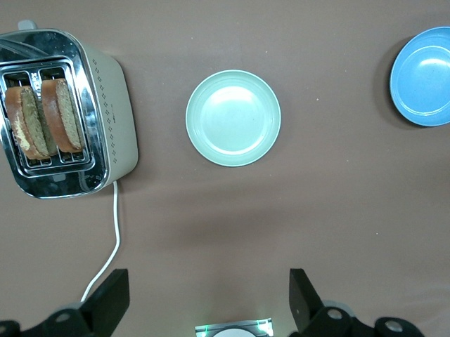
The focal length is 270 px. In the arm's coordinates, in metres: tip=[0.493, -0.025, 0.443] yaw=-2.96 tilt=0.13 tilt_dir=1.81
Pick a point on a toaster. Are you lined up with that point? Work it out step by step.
Toaster: at (36, 55)
Spot straight below the gripper: (220, 156)
Error right in the image ~ -0.257 m
Error up in the image ~ 0.178 m
Image right, in the arm's axes = (cos(yaw), sin(yaw)) = (cos(-2.96), sin(-2.96)) = (-0.984, -0.181)
Image up, in the arm's axes = (-sin(yaw), cos(yaw)) = (0.181, -0.984)
Move = error right * image right + error up * image up = -0.257 * (-0.984, -0.181) + 0.178 * (0.181, -0.984) = (0.285, -0.129) m
Goal = tip + move = (0.493, -0.025) + (0.285, -0.129) = (0.778, -0.154) m
Length of the move = sqrt(0.285**2 + (-0.129)**2) = 0.313 m
Lined up (within 0.02 m)? 0.313 >= 0.02, so no
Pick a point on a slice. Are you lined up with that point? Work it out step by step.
Slice: at (55, 95)
Spot straight below the gripper: (220, 156)
Error right in the image ~ -0.222 m
Error up in the image ~ 0.122 m
Image right, in the arm's axes = (cos(yaw), sin(yaw)) = (cos(-2.96), sin(-2.96)) = (-0.984, -0.181)
Image up, in the arm's axes = (-sin(yaw), cos(yaw)) = (0.181, -0.984)
Move = error right * image right + error up * image up = -0.222 * (-0.984, -0.181) + 0.122 * (0.181, -0.984) = (0.241, -0.080) m
Goal = tip + move = (0.493, -0.025) + (0.241, -0.080) = (0.734, -0.105) m
Length of the move = sqrt(0.241**2 + (-0.080)**2) = 0.254 m
Lined up (within 0.02 m)? 0.254 >= 0.02, so no
